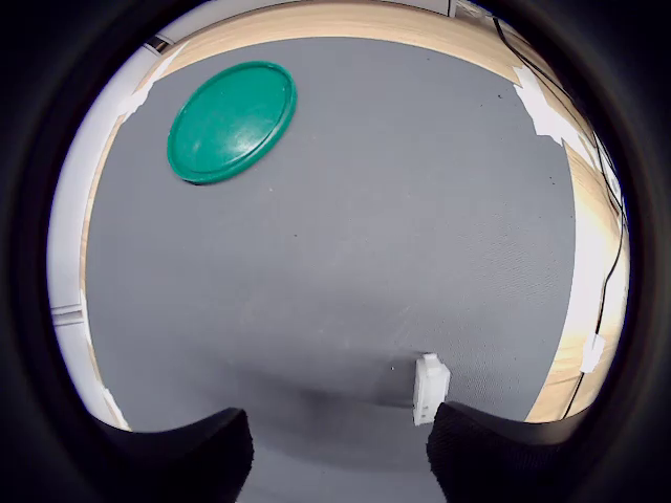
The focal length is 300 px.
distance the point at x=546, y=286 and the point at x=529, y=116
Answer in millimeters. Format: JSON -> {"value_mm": 103}
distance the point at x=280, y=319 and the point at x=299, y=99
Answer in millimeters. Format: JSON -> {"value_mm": 110}
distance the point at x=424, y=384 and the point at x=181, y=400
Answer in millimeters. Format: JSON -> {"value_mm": 145}
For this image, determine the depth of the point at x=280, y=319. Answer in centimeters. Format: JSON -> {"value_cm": 12.7}
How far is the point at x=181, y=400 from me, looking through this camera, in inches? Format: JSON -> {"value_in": 5.4}
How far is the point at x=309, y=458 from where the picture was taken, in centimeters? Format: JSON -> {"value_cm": 12.4}
